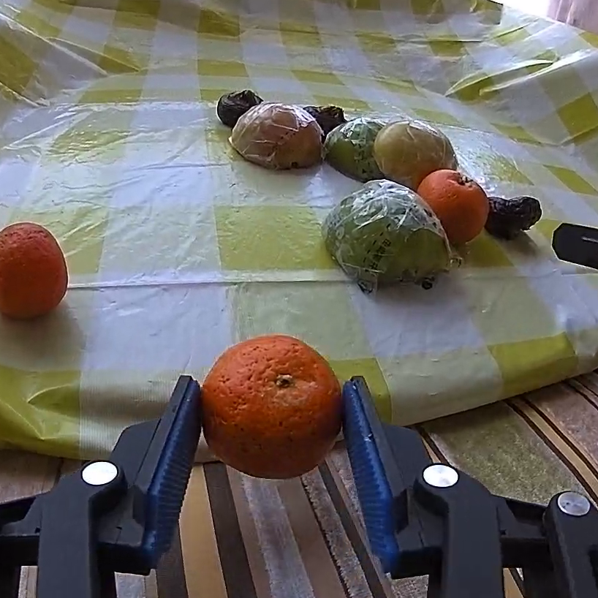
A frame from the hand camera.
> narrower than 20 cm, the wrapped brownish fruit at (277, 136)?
Yes
